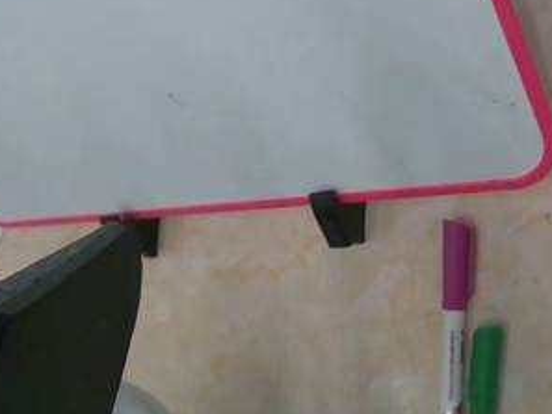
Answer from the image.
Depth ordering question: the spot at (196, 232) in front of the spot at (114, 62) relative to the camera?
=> no
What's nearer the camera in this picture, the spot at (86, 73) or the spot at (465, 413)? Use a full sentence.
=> Looking at the spot at (86, 73) and the spot at (465, 413), the camera sits closer to the spot at (465, 413).
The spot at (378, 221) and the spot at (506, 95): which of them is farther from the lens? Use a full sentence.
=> Of the two, the spot at (378, 221) and the spot at (506, 95), the farther is the spot at (378, 221).
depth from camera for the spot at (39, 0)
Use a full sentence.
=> Along the camera's viewing axis, the spot at (39, 0) is 0.405m out.
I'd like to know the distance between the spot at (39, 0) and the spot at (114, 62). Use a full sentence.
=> The distance from the spot at (39, 0) to the spot at (114, 62) is 0.046m.
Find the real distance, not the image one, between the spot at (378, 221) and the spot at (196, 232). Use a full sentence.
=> The estimated distance from the spot at (196, 232) to the spot at (378, 221) is 0.127m.
